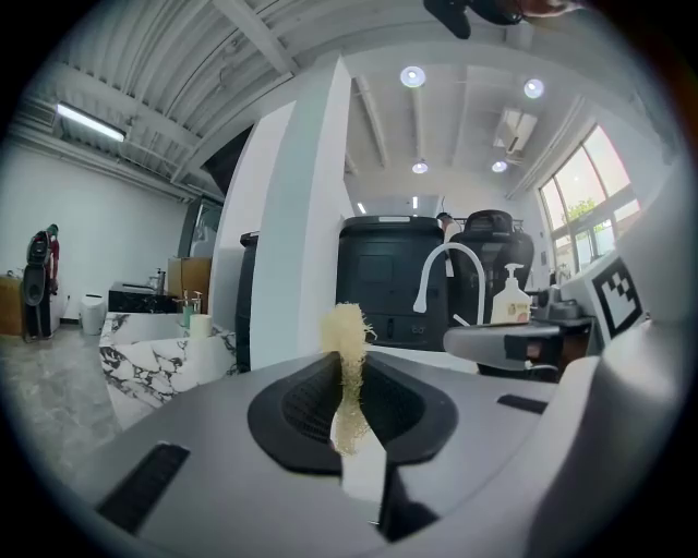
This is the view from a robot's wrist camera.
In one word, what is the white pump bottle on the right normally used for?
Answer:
Washing
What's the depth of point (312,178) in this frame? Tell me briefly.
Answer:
Looks like 49.0 cm.
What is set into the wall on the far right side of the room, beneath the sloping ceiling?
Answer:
A large window
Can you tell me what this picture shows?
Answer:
A fisheye view from a gripper holding a pale yellow, bristly scrubber in a bright white room with black salon-style equipment, a marble-patterned unit and pump bottles.
